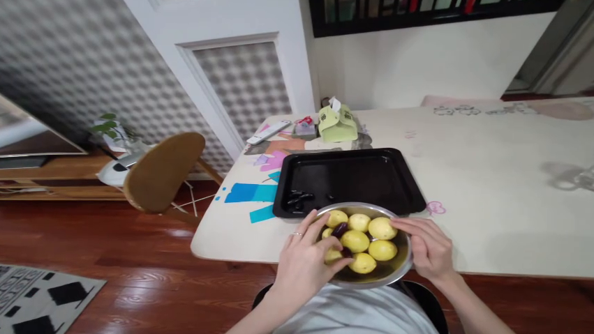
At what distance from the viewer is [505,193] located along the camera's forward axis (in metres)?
0.446

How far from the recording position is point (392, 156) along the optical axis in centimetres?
58.9

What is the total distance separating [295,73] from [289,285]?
1.037 meters

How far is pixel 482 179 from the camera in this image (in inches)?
19.35

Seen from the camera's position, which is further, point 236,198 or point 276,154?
point 276,154

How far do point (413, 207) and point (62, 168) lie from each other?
85.63 inches

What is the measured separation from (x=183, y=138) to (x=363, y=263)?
2.685ft

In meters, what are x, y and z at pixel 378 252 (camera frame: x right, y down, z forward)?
(0.139, 0.194, 0.342)

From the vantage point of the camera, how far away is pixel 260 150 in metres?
0.779

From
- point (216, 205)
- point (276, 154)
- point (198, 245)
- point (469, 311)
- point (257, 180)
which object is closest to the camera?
point (469, 311)

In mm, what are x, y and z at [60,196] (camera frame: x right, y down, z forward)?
(-1845, 323, 1836)

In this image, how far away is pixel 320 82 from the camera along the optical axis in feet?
4.359

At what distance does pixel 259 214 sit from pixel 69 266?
169.4cm

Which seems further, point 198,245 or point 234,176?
point 234,176

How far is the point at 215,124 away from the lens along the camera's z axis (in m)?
1.366

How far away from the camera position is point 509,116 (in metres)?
0.718

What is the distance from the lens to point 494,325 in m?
0.255

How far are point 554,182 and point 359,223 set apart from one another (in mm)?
487

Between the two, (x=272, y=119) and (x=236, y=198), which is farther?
(x=272, y=119)

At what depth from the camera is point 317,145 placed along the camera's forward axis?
746 millimetres

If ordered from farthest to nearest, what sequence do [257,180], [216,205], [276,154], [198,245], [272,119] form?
[272,119] → [276,154] → [257,180] → [216,205] → [198,245]

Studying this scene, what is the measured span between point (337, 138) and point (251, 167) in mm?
305

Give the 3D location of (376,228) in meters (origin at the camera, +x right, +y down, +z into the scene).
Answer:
(0.137, 0.142, 0.354)
